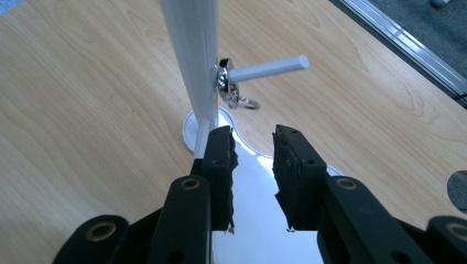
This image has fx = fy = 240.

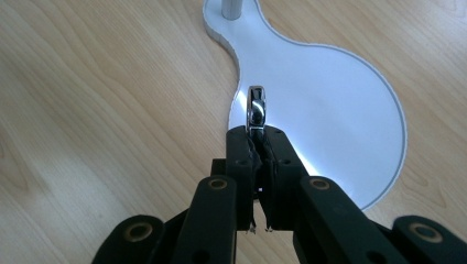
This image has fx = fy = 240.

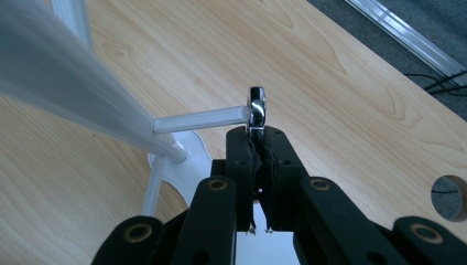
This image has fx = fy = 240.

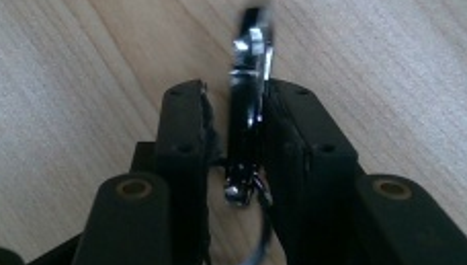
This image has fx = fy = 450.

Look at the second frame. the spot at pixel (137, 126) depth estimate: 23.3 cm.
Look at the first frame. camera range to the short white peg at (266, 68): 12.3 cm.
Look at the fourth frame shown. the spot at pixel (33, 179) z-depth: 11.7 cm.
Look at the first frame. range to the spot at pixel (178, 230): 5.3 cm.
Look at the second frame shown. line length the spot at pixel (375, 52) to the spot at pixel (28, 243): 38.4 cm.
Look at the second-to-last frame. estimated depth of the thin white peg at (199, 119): 8.9 cm.
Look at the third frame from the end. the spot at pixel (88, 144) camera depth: 22.9 cm.
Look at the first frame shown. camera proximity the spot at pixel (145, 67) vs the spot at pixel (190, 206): The spot at pixel (190, 206).
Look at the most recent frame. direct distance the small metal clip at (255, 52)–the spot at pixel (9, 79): 6.7 cm.
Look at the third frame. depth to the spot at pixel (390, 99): 27.3 cm.
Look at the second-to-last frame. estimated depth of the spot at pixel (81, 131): 25.2 cm.
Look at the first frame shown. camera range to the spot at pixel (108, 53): 29.0 cm.
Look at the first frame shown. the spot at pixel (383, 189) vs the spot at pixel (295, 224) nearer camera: The spot at pixel (295, 224).
